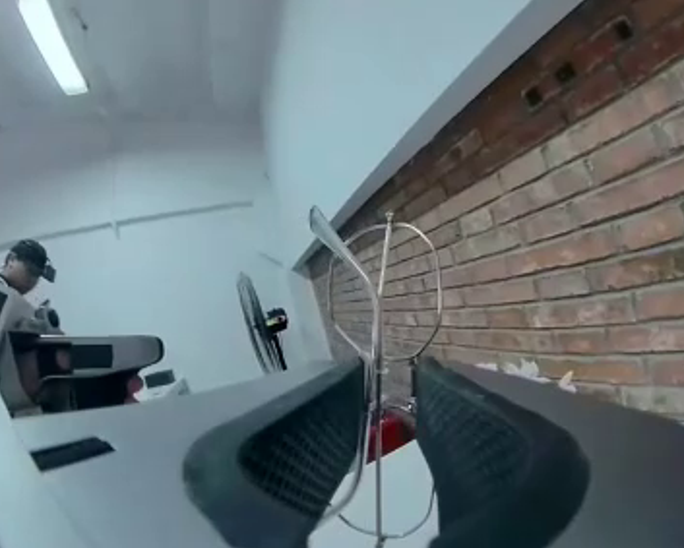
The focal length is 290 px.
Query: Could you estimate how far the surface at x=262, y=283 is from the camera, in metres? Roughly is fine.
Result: It's about 2.53 metres away.
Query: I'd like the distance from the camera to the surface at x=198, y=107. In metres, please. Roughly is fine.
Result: It's about 2.40 metres away.
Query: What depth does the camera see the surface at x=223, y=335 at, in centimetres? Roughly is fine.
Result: The surface at x=223, y=335 sits about 239 centimetres away.
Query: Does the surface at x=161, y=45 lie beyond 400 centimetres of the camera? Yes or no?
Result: no
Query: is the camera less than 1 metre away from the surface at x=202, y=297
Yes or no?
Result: no
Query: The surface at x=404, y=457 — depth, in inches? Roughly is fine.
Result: Estimated at 23 inches.
